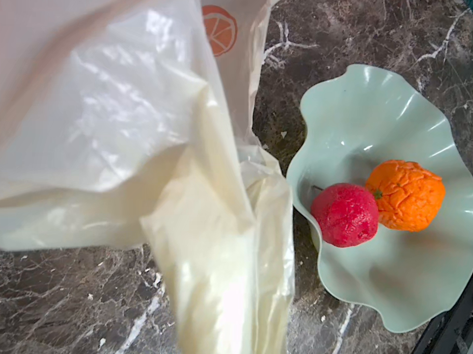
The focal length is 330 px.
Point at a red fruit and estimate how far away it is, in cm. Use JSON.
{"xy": [346, 213], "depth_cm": 28.3}
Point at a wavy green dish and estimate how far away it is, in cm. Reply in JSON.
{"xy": [372, 120], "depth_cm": 35.2}
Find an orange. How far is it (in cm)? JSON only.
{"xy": [408, 190], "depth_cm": 30.8}
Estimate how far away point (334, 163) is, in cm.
35.2
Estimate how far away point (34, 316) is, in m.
0.22
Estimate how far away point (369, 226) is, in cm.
28.7
